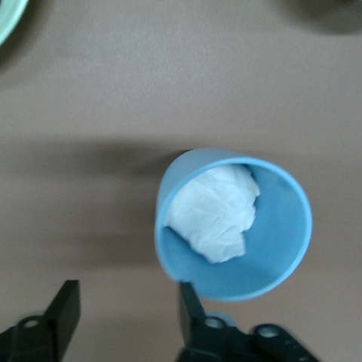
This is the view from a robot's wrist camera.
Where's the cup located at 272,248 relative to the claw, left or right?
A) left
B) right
B) right
